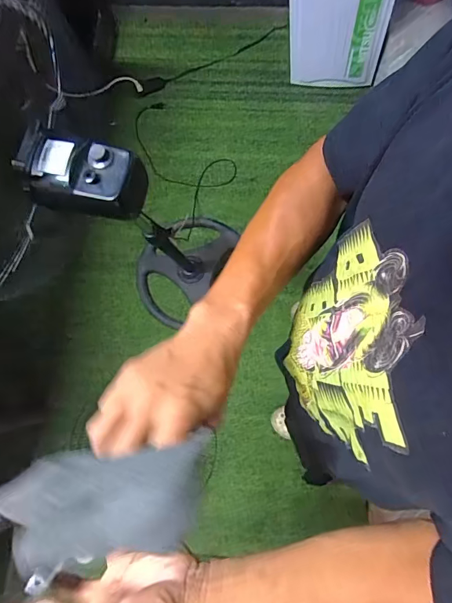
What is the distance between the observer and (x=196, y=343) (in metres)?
0.335

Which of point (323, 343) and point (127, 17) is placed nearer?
point (323, 343)

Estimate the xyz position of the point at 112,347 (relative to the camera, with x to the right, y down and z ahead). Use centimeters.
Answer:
(-37.6, 15.6, 143.9)

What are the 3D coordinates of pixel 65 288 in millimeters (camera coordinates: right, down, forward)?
(-535, -46, 1443)

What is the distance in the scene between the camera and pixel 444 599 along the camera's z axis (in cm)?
25.4

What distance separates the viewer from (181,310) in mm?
1410

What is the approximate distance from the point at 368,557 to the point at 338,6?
1.309 meters

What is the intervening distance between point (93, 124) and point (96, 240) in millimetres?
444

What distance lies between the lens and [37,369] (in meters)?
1.400

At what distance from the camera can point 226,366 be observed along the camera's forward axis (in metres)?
0.328

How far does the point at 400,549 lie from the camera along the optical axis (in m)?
0.310

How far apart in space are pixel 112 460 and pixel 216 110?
59.08 inches

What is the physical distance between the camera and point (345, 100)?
143.4 cm

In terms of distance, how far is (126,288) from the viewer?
1.481 metres

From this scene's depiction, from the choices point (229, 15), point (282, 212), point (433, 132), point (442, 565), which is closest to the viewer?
point (433, 132)

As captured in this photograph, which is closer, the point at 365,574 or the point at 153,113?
the point at 365,574

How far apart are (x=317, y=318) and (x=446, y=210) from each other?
0.160m

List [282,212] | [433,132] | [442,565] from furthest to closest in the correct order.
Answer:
[282,212]
[442,565]
[433,132]

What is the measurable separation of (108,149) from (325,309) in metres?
0.433

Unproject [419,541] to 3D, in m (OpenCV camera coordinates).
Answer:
(0.155, 0.191, 0.312)

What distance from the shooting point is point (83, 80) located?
1476 mm

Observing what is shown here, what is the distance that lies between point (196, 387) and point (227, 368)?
3.5cm

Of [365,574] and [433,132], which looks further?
[365,574]
